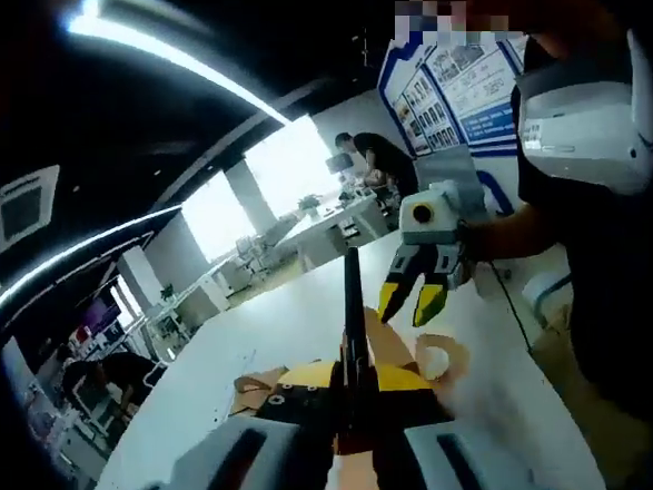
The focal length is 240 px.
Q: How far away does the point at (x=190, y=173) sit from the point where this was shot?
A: roughly 359.9 cm
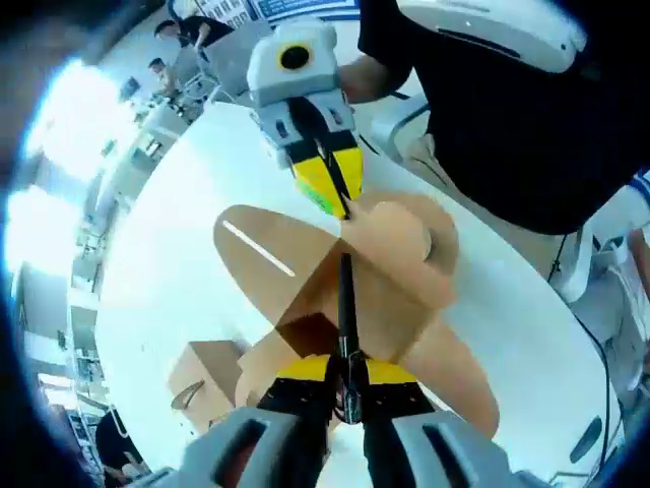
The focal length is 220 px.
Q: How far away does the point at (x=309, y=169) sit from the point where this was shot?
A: roughly 13.4 cm
